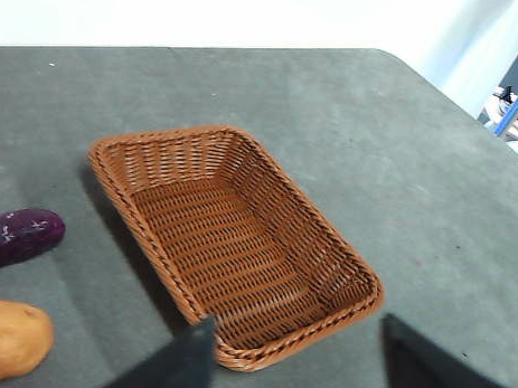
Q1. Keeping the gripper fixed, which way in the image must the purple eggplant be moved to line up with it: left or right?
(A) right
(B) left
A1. A

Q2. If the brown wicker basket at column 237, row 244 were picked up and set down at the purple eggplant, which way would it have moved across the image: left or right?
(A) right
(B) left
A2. B

